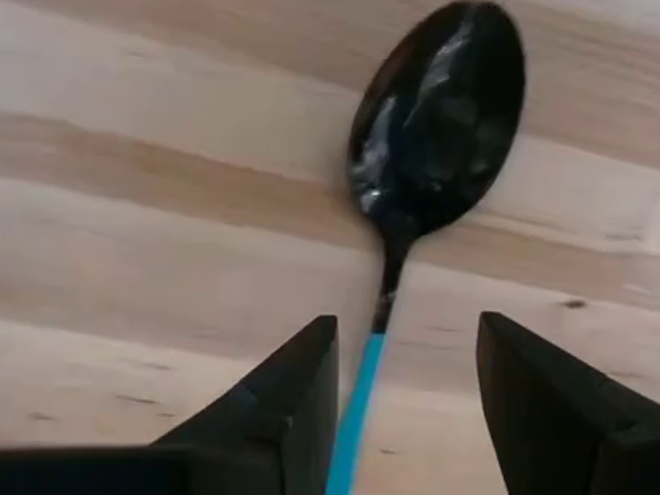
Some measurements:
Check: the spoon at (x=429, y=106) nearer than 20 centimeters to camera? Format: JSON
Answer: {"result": true}
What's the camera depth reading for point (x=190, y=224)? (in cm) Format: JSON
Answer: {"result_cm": 15.0}
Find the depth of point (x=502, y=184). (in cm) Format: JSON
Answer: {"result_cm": 15.2}
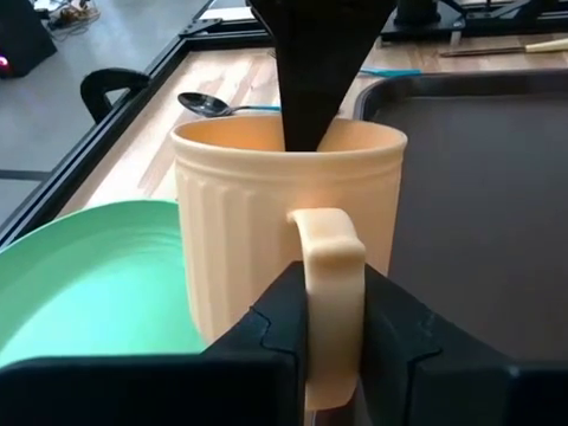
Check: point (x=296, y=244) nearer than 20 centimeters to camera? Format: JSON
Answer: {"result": true}
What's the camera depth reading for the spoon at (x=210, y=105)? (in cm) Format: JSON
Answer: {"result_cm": 48.2}
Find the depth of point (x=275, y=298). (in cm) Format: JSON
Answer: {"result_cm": 8.0}
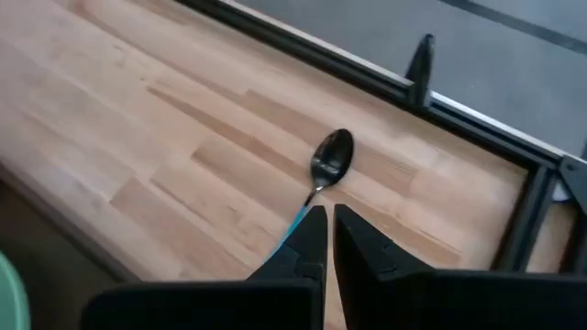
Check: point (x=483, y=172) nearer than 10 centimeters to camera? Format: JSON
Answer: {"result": false}
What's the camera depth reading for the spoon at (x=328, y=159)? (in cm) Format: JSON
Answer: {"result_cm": 32.0}
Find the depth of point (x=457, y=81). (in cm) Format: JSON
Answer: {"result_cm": 107.6}
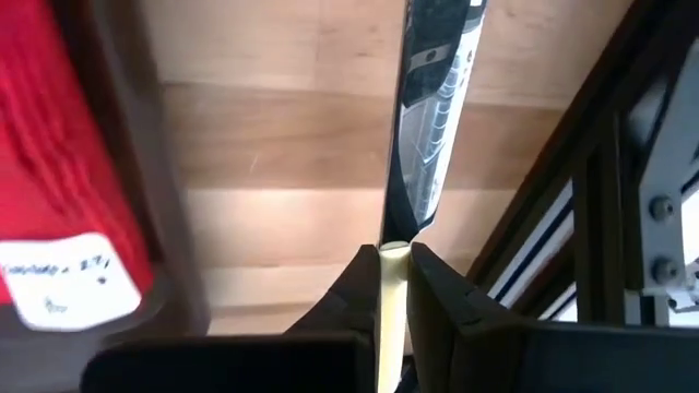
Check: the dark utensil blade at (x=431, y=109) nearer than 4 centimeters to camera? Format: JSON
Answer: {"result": false}
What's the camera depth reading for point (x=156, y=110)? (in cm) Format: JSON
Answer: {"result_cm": 10.5}
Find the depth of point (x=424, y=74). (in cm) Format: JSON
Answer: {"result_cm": 7.5}
